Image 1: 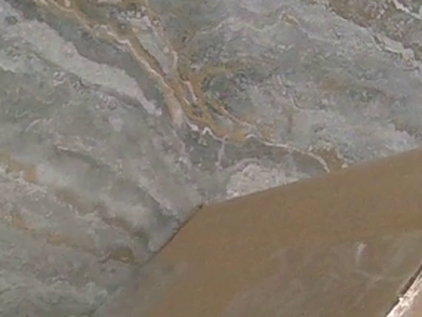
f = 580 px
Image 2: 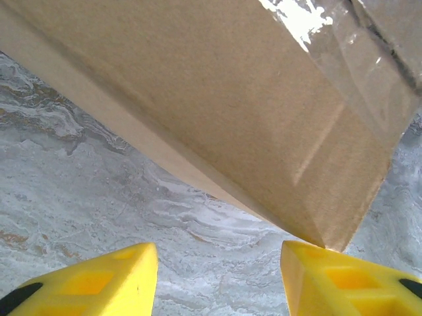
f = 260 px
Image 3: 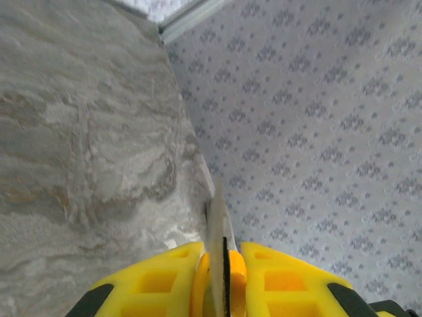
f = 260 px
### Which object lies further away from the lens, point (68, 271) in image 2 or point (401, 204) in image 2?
Point (401, 204) in image 2.

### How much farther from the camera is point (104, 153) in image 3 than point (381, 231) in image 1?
300 mm.

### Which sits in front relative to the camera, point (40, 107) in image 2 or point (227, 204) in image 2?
Point (40, 107) in image 2.

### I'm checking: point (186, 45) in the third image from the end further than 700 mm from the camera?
No.

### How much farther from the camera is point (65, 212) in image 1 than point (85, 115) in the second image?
40 mm.

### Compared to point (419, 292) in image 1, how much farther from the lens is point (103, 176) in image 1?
149 mm.

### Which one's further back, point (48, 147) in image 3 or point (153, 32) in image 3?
Point (153, 32) in image 3.

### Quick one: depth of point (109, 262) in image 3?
371 mm.

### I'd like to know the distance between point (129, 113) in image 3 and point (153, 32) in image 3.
283 mm.

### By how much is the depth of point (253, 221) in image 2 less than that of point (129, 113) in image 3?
240 mm.

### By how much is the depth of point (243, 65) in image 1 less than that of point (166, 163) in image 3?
263 mm.

